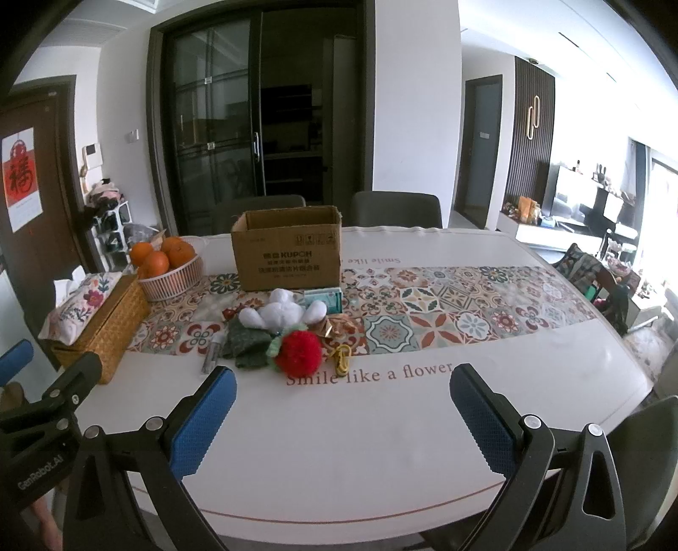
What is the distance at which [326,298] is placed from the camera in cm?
49.2

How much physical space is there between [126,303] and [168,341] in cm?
14.1

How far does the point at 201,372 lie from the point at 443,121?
6.041 ft

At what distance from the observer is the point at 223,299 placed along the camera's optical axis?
0.561m

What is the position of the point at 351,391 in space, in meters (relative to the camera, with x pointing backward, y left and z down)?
(-0.374, -0.013, 0.150)

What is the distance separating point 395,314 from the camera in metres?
0.524

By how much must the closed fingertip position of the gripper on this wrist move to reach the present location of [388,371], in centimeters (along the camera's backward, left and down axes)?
(-27.6, -7.3, 9.3)

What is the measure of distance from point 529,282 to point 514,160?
250.0 centimetres

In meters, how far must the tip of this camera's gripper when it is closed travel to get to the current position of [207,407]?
0.071

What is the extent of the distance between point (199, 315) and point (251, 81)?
161.4cm

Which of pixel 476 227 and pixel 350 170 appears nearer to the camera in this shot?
pixel 350 170

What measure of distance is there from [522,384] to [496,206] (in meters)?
2.970

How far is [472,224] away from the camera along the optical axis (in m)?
3.243

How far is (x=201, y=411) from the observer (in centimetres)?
7.6

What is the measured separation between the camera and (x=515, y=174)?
89.02 inches

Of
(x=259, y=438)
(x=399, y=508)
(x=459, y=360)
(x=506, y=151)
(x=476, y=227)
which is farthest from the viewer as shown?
(x=476, y=227)

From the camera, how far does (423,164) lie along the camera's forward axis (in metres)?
1.545

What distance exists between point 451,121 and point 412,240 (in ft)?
3.989

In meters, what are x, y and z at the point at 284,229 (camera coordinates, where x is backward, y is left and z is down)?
(-0.505, 0.118, -0.124)

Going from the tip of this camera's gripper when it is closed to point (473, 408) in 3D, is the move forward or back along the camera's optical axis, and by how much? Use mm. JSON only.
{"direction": "back", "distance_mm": 45}

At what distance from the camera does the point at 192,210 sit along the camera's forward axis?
1.691 m

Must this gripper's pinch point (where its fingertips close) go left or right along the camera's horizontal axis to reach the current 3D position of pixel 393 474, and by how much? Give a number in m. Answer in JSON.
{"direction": "right", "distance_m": 0.063}

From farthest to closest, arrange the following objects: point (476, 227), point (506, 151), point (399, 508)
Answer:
point (476, 227) > point (506, 151) > point (399, 508)

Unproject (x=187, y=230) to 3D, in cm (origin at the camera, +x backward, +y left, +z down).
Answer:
(-178.0, 123.4, -48.7)

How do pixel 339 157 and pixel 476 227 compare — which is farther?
pixel 476 227

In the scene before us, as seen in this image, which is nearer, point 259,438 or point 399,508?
point 399,508

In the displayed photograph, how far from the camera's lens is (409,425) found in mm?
324
